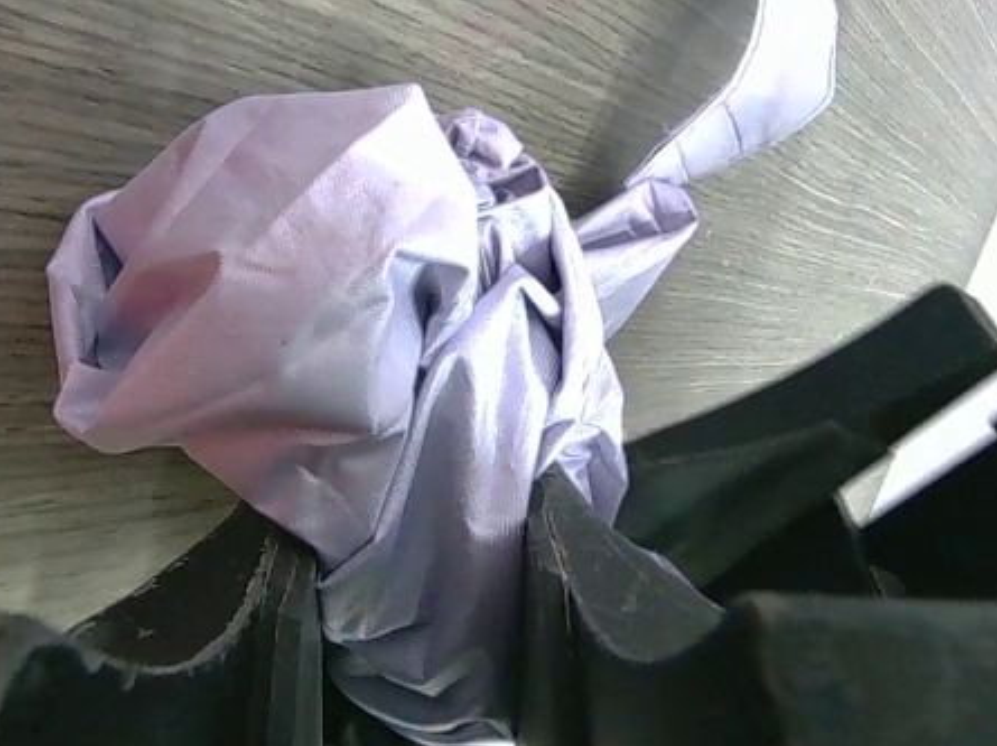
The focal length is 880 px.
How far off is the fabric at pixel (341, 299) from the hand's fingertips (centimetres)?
5.7 cm.
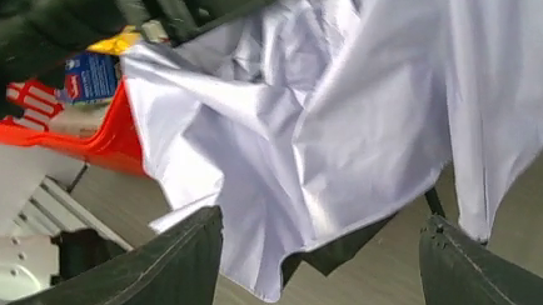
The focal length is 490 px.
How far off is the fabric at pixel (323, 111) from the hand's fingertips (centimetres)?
6.9 cm.
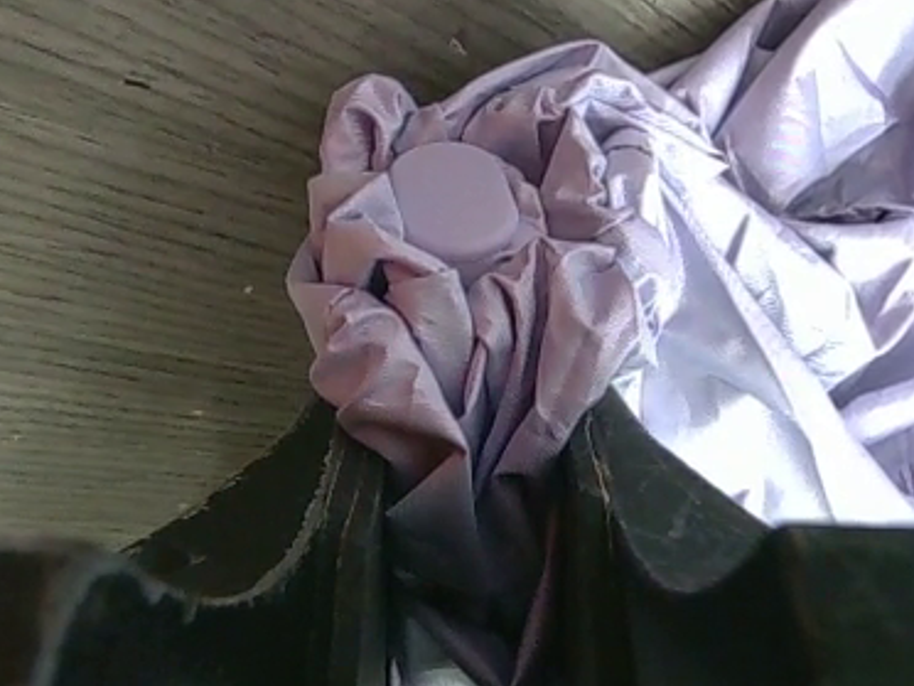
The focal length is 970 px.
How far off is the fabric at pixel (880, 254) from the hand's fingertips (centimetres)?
8.7 cm.
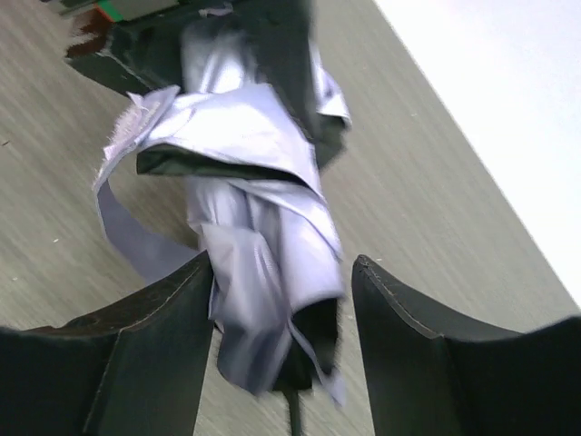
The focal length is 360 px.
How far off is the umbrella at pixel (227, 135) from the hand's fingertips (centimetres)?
5.8 cm.
